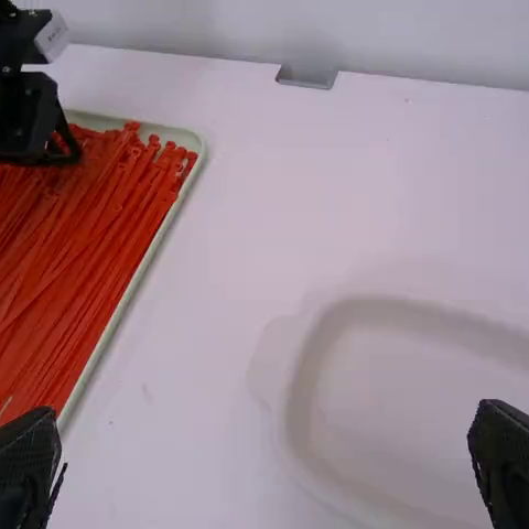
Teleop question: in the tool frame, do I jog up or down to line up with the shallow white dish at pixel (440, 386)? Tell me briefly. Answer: You'd move down.
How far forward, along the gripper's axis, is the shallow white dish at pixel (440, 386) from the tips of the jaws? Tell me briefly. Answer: About 0.165 m along the axis.
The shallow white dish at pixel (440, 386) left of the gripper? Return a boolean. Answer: false
